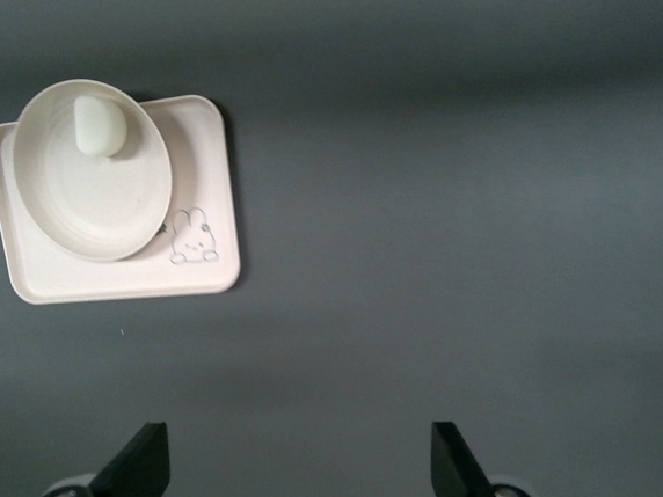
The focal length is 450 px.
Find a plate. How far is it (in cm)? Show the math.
Pixel: (100, 205)
Edge pixels: (92, 81), (92, 258)
Apparent size = 258 - 81 = 177 px
True size: about 20.3 cm
Distance from the camera = focal length * true size / apparent size = 450 * 20.3 / 177 = 51.6 cm
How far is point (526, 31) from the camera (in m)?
0.44
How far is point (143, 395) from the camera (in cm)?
57.3
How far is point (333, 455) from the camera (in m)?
0.55
